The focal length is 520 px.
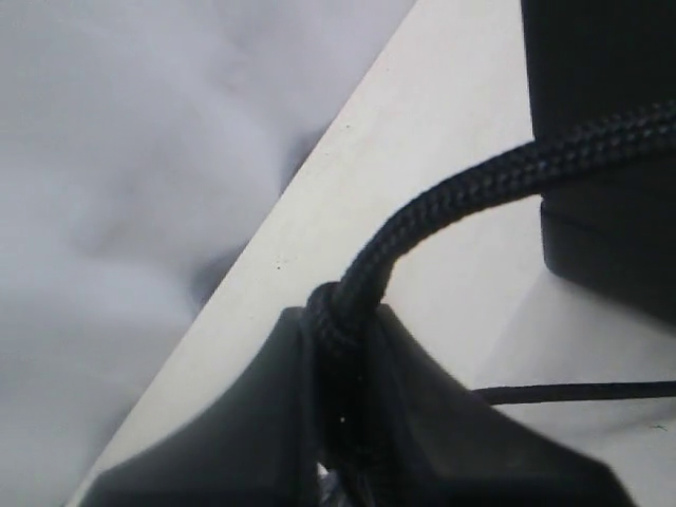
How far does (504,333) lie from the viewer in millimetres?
318

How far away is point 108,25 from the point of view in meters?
0.326

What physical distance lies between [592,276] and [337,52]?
30.6cm

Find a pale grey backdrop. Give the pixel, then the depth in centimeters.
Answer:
[137, 160], 36.9 centimeters

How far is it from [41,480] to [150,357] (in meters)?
0.108

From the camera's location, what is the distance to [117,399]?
1.333ft

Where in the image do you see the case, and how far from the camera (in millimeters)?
(613,232), 237 millimeters

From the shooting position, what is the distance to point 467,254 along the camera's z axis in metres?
0.358

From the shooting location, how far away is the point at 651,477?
0.823 ft

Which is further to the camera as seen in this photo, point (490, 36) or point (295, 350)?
point (490, 36)

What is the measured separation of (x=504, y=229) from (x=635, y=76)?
0.191 metres

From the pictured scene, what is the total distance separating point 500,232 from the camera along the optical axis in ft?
1.164

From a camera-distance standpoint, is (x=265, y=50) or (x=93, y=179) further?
(x=265, y=50)

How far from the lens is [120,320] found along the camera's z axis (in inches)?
15.29

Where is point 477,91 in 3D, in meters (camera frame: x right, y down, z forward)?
(0.117, -0.115, 0.432)

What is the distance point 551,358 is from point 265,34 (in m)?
0.315

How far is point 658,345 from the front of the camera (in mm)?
279

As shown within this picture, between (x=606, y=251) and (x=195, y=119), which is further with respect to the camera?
(x=195, y=119)

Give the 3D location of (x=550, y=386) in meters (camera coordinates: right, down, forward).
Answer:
(0.119, 0.086, 0.290)

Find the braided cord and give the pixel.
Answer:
(444, 205)
